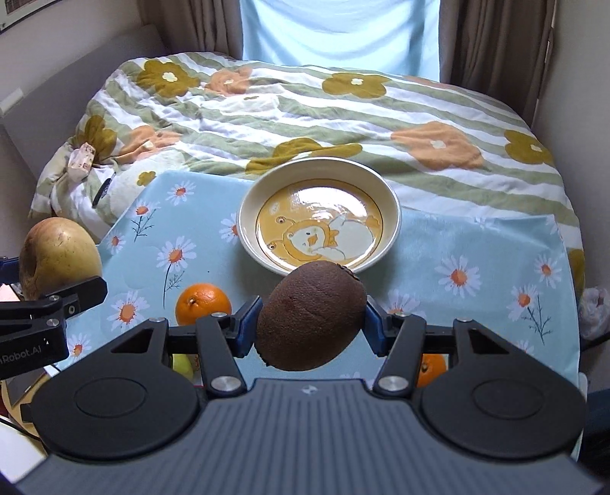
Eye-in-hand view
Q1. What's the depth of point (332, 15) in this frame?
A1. ~117.7cm

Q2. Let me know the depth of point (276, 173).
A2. ~39.2cm

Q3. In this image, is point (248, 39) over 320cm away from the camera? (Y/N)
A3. N

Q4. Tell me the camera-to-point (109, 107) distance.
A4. ~89.2cm

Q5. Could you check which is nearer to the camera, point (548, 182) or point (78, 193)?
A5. Point (548, 182)

